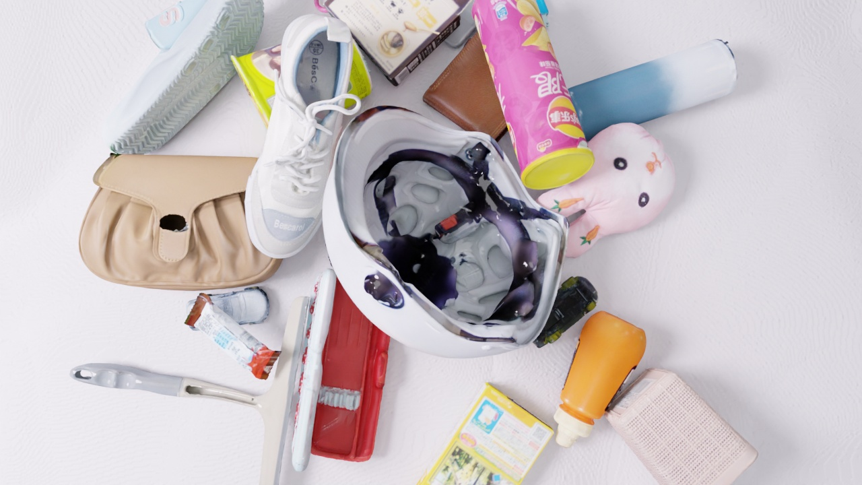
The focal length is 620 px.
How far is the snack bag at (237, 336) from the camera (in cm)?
63.3
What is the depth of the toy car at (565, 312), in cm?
67.3
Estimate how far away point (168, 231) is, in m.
0.606
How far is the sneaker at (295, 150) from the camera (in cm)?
59.3
